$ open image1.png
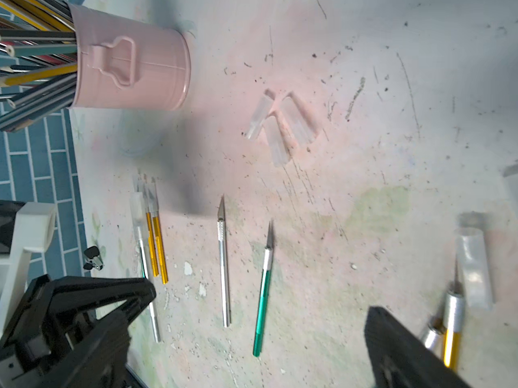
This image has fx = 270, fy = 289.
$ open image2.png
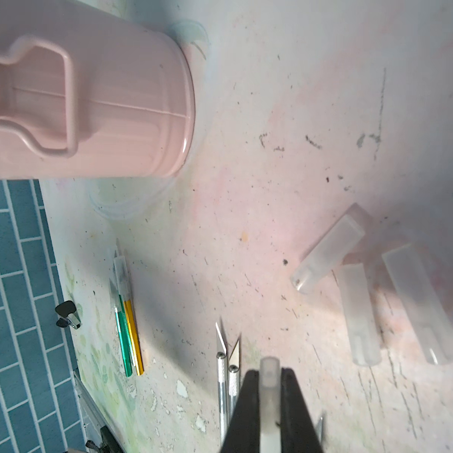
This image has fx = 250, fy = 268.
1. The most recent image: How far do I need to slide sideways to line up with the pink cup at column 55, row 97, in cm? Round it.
9 centimetres left
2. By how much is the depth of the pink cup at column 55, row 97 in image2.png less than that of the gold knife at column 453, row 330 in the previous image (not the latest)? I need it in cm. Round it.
5 centimetres
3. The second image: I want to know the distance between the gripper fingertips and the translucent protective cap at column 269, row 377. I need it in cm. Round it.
About 1 centimetre
